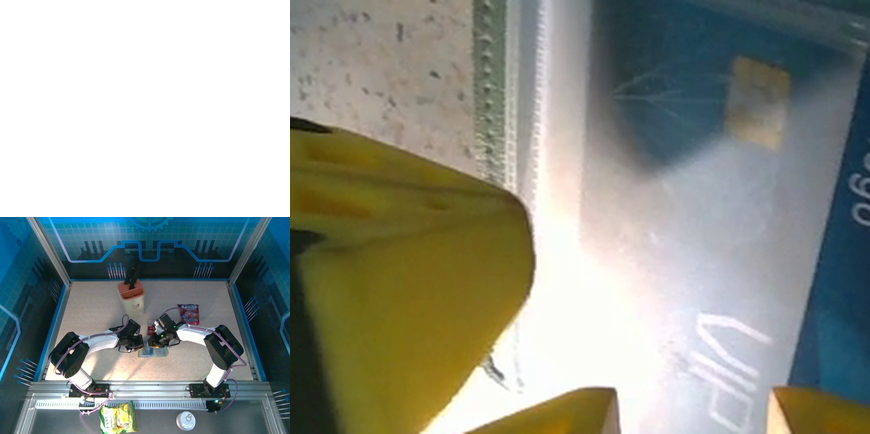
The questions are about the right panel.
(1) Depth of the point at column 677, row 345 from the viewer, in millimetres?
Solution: 125 millimetres.
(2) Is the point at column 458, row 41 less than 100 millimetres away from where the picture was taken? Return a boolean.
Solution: False
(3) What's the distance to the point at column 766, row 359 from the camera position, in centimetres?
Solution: Approximately 11.3 centimetres.
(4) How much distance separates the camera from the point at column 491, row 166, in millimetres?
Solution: Looks like 159 millimetres.
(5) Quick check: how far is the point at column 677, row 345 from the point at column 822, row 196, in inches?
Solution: Close to 1.6 inches.
